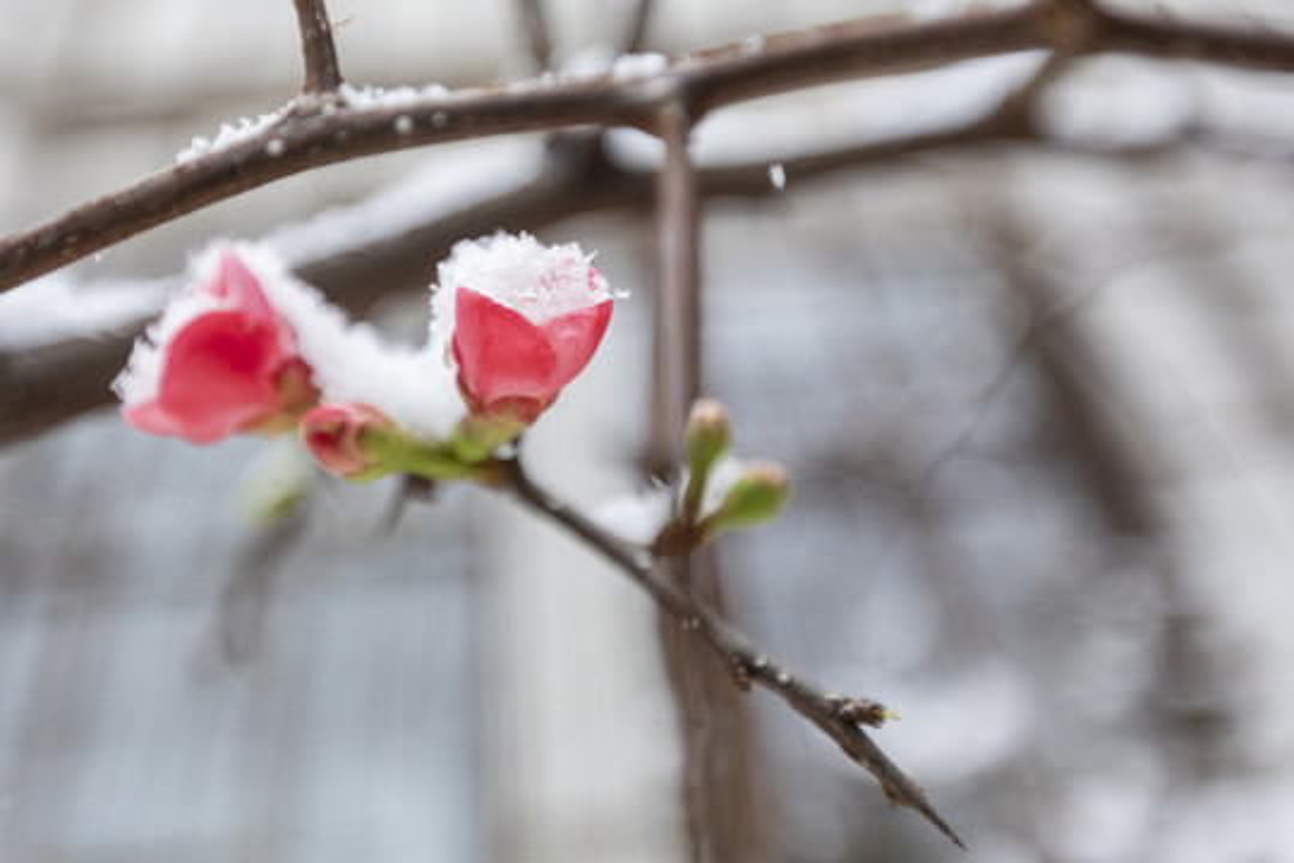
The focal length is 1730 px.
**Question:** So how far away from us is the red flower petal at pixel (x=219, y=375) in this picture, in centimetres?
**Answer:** 16.7 cm or so.

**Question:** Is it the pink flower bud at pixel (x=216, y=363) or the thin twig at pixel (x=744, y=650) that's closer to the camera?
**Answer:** Closer: the thin twig

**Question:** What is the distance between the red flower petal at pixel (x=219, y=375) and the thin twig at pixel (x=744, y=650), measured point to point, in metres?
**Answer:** Straight line: 0.059 m.

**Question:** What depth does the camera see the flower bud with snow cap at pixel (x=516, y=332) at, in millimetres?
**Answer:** Maybe 149 mm.

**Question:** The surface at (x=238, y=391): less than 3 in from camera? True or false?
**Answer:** False.

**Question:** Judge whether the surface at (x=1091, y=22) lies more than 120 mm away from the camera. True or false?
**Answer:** True.

